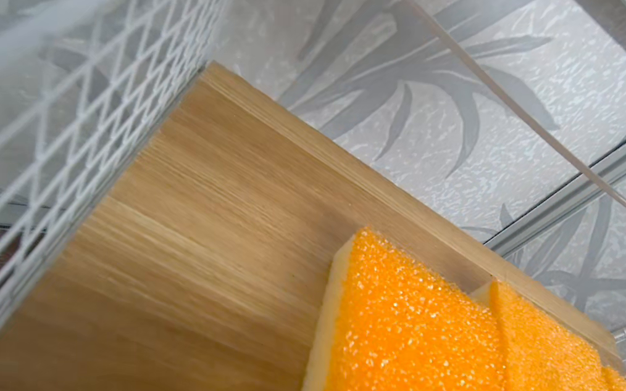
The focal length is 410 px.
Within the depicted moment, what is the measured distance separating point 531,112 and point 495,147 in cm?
5.6

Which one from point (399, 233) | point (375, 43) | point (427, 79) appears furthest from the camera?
point (427, 79)

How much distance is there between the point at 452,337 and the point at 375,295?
34 mm

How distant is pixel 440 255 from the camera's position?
0.682 feet

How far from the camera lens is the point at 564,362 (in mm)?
169

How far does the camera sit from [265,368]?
12.3 cm

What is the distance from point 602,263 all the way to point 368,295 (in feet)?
2.092

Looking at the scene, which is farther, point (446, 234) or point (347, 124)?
point (347, 124)

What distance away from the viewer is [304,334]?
0.450 ft

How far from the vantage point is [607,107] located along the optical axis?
52.0 cm

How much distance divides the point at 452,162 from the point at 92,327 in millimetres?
489

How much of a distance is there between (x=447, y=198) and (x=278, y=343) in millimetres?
509

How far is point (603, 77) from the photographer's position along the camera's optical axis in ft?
1.562

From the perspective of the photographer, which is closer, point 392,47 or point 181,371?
point 181,371

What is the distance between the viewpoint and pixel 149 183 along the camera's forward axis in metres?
0.142

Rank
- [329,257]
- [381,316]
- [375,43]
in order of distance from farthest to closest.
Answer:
[375,43]
[329,257]
[381,316]

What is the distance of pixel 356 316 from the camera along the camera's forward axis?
125 mm

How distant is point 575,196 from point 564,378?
56.0cm

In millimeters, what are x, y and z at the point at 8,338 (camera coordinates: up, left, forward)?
(-31, 70, 96)

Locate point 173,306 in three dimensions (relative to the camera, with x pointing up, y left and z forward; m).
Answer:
(-0.031, 0.040, 0.120)

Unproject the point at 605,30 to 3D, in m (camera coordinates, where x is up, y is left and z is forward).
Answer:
(0.150, -0.291, 0.424)

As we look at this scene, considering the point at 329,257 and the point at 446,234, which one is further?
the point at 446,234

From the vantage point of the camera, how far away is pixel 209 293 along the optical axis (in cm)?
12.8
